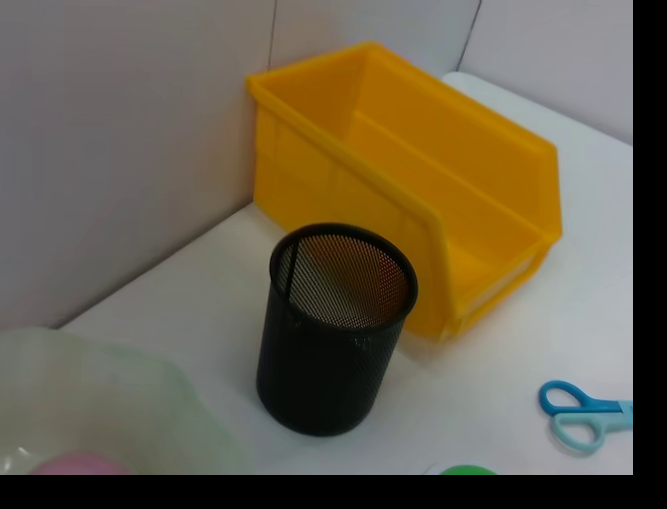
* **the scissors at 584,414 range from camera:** 41 centimetres
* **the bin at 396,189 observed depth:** 37 centimetres
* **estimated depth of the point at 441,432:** 39 centimetres
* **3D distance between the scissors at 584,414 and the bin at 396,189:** 20 centimetres
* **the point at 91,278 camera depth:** 41 centimetres
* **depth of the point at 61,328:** 40 centimetres
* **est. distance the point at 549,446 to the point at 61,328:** 33 centimetres
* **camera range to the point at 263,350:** 36 centimetres
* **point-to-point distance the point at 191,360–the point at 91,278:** 9 centimetres
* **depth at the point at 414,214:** 37 centimetres
